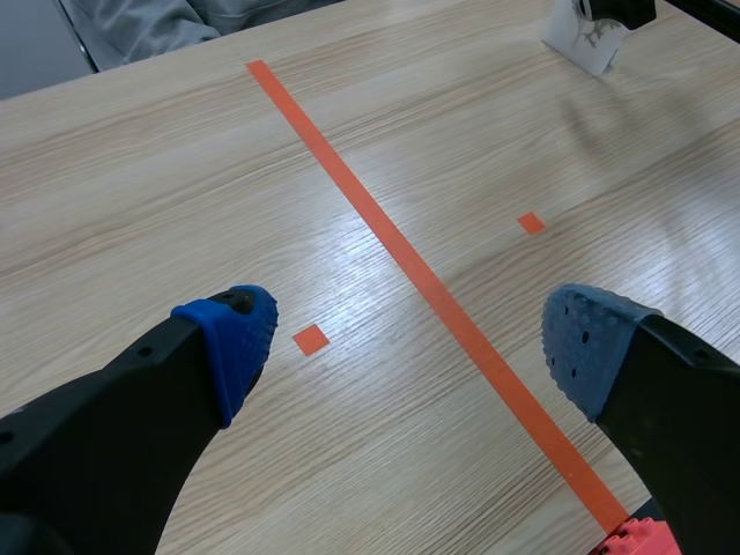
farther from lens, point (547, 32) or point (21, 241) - point (547, 32)
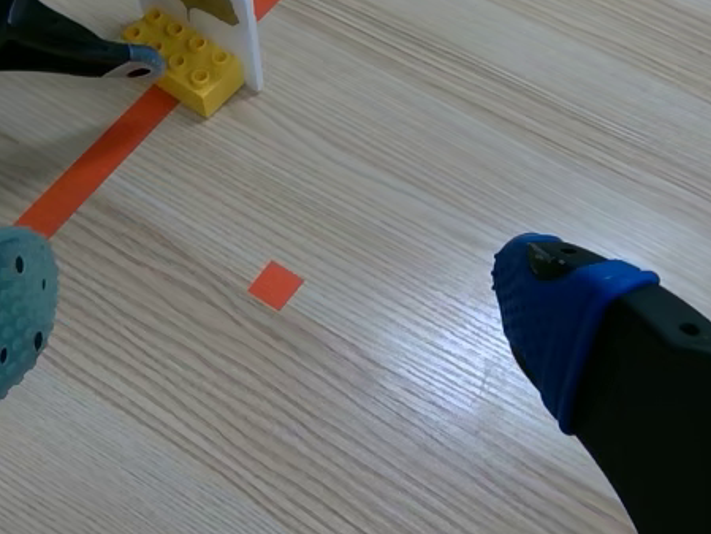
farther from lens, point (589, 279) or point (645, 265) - point (645, 265)
